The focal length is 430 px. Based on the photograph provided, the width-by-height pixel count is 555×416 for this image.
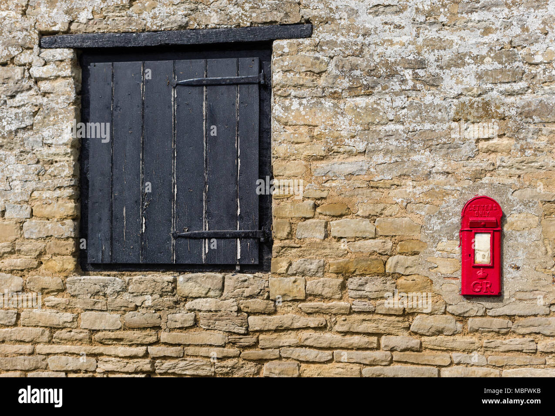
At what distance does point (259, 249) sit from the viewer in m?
3.06

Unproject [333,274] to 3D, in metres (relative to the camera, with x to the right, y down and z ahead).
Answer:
(0.38, 0.45, 2.91)

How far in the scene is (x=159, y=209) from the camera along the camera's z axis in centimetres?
309

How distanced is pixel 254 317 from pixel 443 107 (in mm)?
1901

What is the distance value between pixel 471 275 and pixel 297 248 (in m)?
1.14

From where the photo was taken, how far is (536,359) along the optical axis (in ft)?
9.04

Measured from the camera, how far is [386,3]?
9.57 feet

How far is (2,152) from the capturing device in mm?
3099

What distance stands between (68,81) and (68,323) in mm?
1726

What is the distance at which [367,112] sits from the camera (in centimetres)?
291

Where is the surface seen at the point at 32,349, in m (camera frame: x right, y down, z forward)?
(-1.73, 1.00, 3.05)

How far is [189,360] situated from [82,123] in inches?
73.3

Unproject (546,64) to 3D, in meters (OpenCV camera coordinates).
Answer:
(1.75, -0.94, 2.80)

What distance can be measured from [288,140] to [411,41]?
3.46ft

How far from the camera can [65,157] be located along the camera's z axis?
3081 millimetres

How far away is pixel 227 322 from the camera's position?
2.95m

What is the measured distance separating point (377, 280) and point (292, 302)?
59cm

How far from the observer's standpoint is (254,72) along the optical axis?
3055mm
